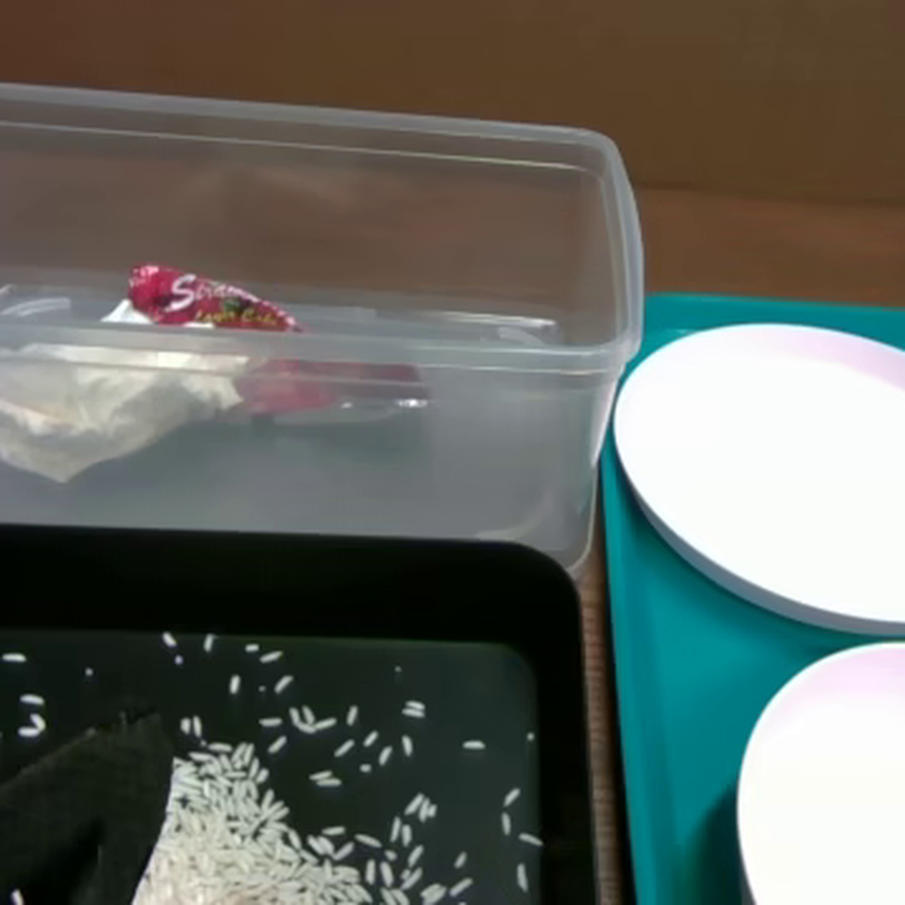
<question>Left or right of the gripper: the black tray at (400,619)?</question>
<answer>left</answer>
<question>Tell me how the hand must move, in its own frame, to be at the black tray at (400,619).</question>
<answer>53 mm to the left, then 95 mm down, then 147 mm forward</answer>
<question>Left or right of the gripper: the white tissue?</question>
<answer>left</answer>
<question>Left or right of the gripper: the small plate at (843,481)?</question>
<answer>right</answer>
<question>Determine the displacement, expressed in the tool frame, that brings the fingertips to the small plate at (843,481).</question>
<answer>120 mm to the right, then 93 mm down, then 240 mm forward</answer>
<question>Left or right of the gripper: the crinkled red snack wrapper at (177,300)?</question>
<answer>left</answer>
